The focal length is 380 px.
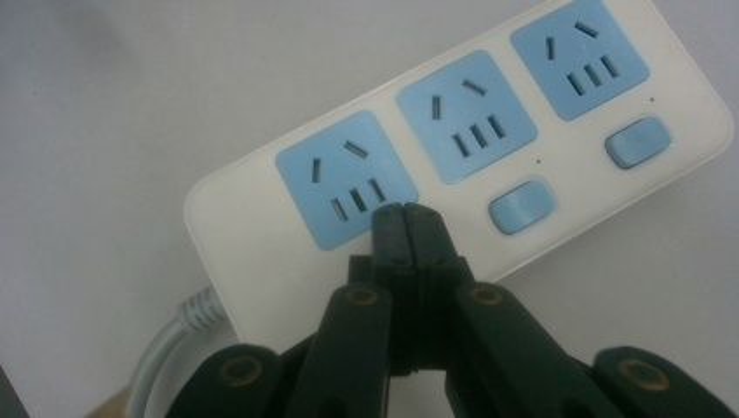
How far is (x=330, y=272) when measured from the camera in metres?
0.11

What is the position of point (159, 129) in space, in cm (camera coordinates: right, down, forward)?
(-8.3, -3.1, 14.9)

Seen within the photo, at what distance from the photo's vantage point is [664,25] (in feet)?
0.40

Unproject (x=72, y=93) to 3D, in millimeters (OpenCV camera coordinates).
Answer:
(-119, -46, 151)

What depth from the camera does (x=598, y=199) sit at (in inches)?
4.45

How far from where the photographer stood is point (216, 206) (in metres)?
0.11

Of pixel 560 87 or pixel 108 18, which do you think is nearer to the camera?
pixel 560 87

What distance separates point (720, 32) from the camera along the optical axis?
5.96 inches

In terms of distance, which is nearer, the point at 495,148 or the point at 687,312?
the point at 495,148

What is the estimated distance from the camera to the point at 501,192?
11.3cm

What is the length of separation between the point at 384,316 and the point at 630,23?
0.13 meters

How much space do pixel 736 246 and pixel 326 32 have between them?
0.18 m

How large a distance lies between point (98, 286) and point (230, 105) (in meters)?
0.08

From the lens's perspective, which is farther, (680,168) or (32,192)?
(32,192)

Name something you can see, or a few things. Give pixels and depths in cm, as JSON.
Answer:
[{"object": "strip", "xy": [262, 235], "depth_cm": 11.2}]

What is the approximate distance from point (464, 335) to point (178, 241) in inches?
4.59

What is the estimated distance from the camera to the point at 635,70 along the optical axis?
4.67 inches

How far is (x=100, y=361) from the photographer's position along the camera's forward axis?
0.14 meters
